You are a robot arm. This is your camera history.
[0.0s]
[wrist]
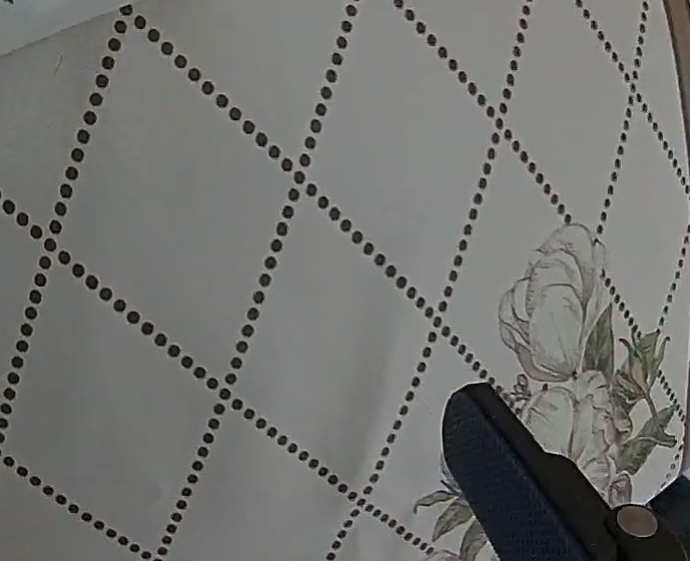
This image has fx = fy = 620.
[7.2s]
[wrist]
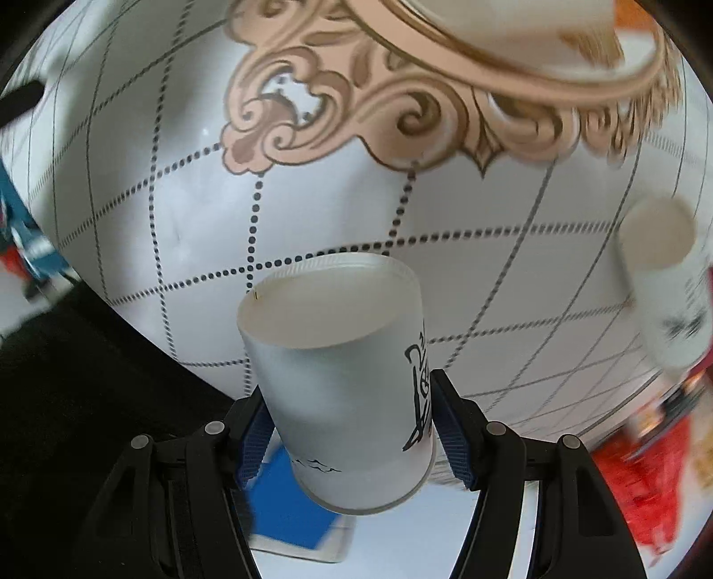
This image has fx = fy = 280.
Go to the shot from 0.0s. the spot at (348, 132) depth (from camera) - 0.172 meters
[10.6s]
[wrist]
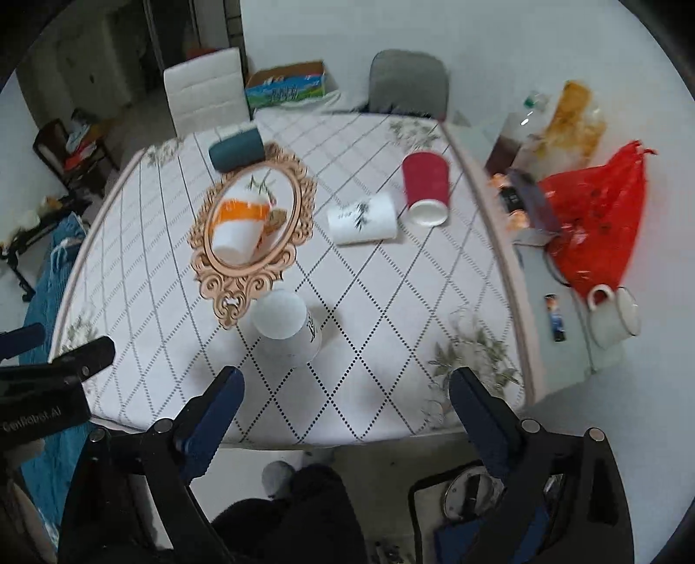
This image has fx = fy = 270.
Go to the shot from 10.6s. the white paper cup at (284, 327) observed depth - 0.230 meters
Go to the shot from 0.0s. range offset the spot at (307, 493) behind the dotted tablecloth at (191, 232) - 0.034 meters
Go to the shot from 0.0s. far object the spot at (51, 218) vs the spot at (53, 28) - The spot at (51, 218)
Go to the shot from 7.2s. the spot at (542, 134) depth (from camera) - 0.074 meters
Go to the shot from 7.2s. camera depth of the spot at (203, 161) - 0.080 meters
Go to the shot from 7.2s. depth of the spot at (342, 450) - 0.077 meters
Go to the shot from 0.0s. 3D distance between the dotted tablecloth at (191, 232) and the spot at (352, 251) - 0.047 meters
